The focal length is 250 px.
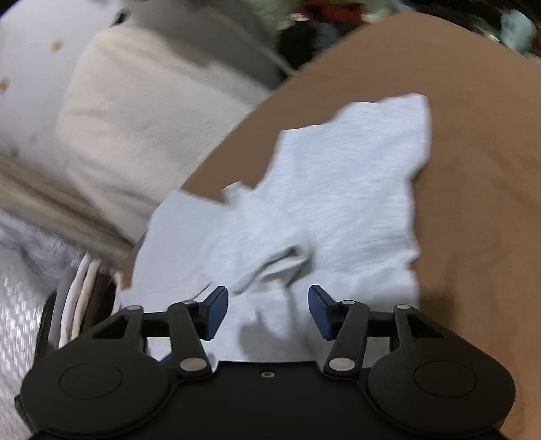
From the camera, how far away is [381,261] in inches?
6.23

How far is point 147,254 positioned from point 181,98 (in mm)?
505

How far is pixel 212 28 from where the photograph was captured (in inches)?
24.96

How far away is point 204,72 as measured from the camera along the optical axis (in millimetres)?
707

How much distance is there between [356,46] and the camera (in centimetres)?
28.5

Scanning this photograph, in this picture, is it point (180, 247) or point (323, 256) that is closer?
point (323, 256)

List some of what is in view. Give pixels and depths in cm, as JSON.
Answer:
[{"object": "crumpled grey garment", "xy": [338, 186], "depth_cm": 21.5}, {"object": "cream cushion", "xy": [152, 118], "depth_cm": 72.8}]

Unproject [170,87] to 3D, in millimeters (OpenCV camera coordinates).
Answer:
(-304, -485, 672)

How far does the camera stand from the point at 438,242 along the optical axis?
0.131 metres

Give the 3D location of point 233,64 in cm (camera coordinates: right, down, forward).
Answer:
(-11.4, -63.0, 75.7)

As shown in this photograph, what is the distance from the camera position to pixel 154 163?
811mm

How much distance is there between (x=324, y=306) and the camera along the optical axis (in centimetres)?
10.5

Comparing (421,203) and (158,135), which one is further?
(158,135)

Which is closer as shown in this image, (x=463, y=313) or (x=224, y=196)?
(x=463, y=313)

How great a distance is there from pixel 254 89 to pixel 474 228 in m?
0.911

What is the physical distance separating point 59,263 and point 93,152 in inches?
32.58

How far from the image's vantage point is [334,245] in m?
0.190

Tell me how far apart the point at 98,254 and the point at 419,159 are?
1.586 meters
